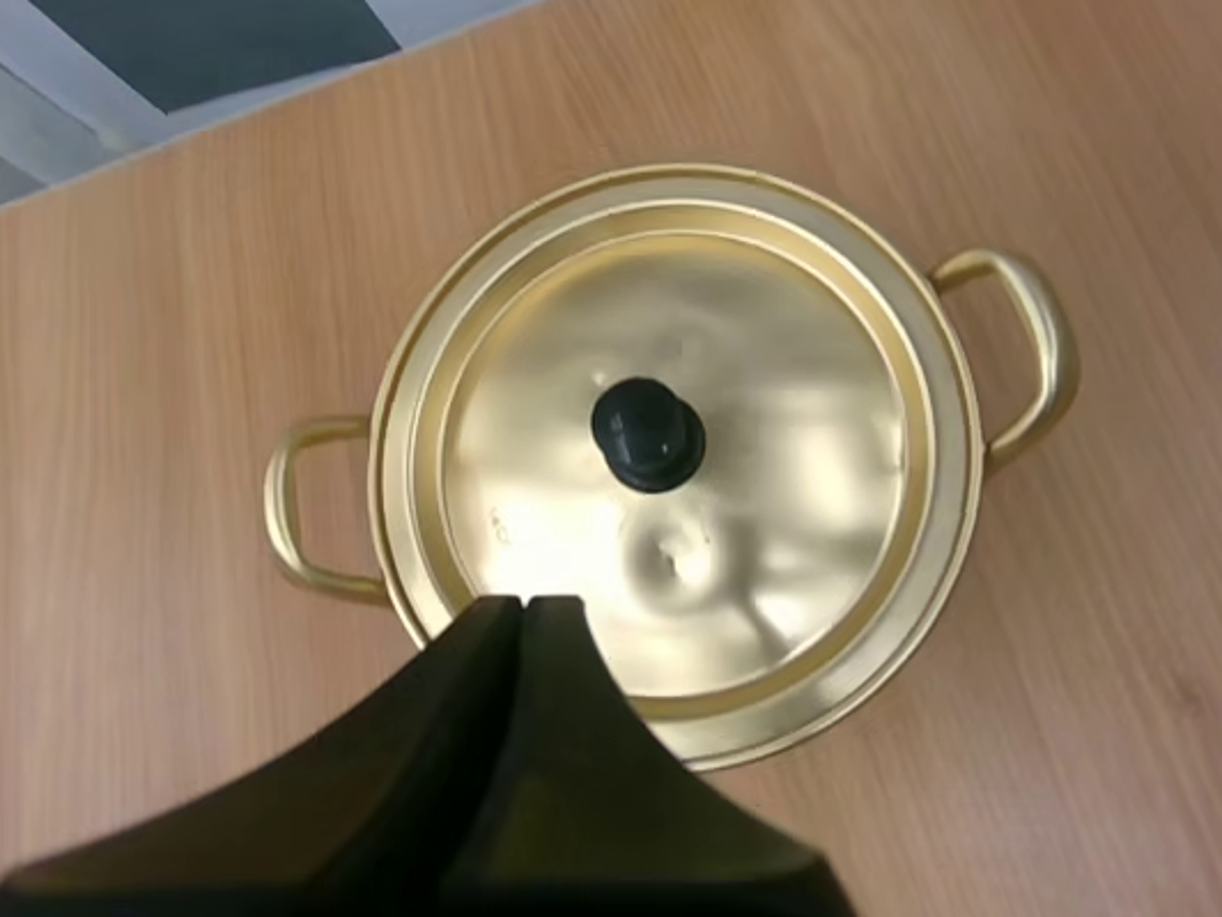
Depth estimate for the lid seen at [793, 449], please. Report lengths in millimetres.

243 millimetres or so.

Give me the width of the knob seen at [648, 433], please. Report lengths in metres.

Something like 0.026 metres.

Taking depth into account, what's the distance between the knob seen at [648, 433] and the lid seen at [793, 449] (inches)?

It's about 1.8 inches.

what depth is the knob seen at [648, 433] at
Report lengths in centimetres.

I'd say 22.3 centimetres.

